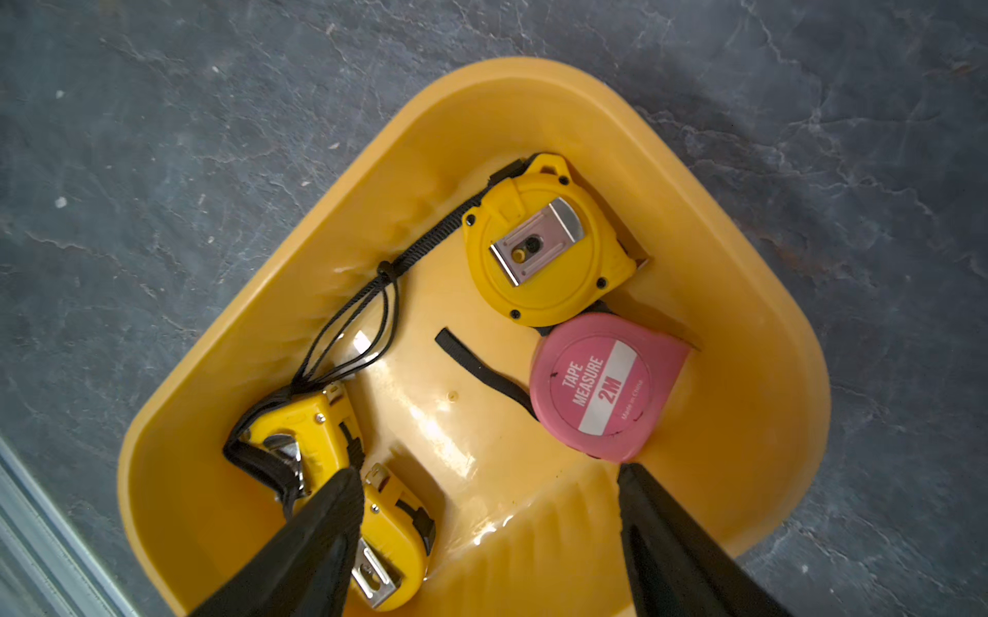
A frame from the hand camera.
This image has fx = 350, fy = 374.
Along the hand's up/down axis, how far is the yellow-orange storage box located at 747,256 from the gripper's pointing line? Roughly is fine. up 5 centimeters
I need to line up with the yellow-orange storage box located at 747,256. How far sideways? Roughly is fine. right 7 centimeters
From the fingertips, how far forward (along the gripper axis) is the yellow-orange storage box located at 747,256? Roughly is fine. roughly 3 centimeters
